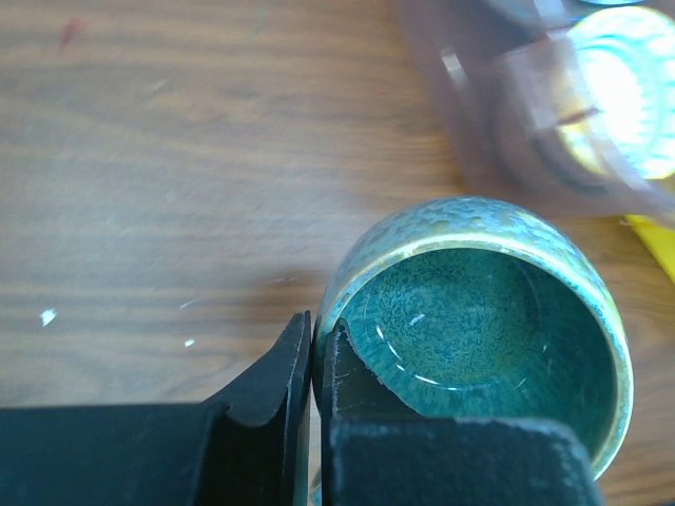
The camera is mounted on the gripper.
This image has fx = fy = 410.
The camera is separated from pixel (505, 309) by 6.4 inches.
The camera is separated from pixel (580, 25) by 11.0 inches.
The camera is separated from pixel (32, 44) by 10.5 inches.
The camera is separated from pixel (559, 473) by 1.2 inches.
